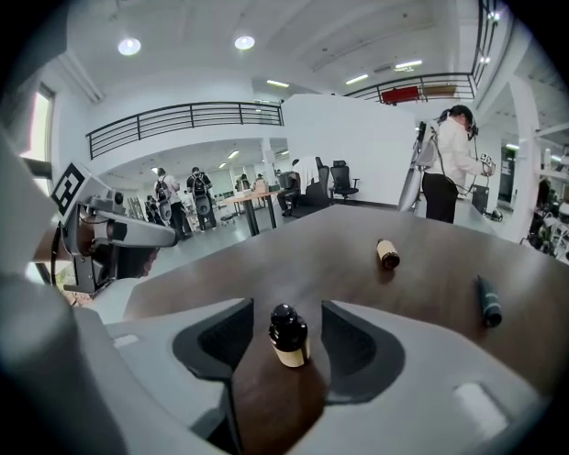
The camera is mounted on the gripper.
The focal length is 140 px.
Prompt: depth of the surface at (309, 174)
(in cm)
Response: 191.0 centimetres

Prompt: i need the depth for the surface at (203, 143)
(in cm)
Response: 317.4 centimetres

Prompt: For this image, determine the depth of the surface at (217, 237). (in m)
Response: 2.763 metres

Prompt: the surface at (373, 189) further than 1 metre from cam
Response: yep

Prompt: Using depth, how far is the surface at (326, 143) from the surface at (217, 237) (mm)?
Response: 3584 millimetres

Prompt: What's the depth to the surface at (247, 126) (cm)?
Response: 358.6 centimetres

